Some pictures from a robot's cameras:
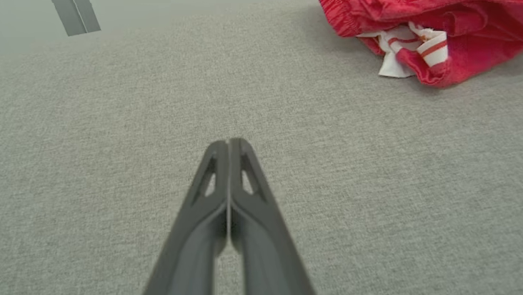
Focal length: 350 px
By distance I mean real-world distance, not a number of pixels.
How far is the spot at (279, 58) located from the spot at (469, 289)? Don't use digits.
Twenty-one centimetres.
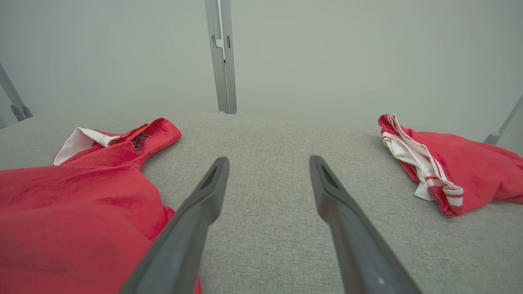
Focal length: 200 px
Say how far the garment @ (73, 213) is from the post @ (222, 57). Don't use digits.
Sixty-three centimetres.
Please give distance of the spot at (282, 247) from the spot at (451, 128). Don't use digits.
Eighty-two centimetres.
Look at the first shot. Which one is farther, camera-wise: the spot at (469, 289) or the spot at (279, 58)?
The spot at (279, 58).
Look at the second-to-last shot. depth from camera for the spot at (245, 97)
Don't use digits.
Twenty-six centimetres.
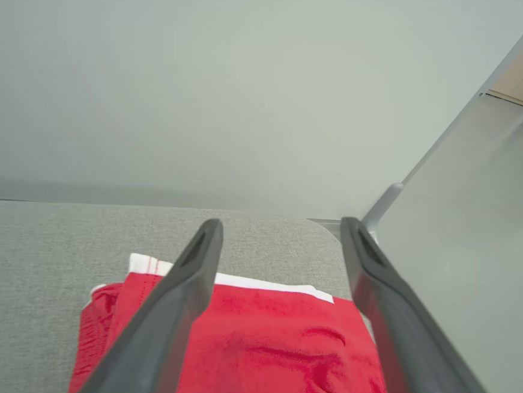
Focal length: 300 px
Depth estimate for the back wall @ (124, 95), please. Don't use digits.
Forty-eight centimetres.
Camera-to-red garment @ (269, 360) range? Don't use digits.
Twenty-two centimetres.
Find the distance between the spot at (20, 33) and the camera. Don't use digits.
Thirty-nine centimetres.
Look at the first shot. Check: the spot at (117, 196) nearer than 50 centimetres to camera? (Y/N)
Y.
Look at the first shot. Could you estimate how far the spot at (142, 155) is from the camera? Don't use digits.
Twenty-three centimetres.
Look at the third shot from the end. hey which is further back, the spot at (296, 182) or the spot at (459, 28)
The spot at (459, 28).
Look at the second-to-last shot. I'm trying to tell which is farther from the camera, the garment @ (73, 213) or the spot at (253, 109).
The spot at (253, 109).
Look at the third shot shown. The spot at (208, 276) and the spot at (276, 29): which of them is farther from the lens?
The spot at (276, 29).
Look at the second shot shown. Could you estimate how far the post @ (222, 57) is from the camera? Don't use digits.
Sixty-eight centimetres.
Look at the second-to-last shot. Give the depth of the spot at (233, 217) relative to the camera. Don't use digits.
Twenty-two centimetres.
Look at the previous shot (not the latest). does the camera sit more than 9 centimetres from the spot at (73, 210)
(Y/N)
Y.
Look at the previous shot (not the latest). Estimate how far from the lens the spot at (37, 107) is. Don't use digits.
Ninety-three centimetres.
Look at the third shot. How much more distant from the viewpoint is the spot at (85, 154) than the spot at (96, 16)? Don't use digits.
Fourteen centimetres.
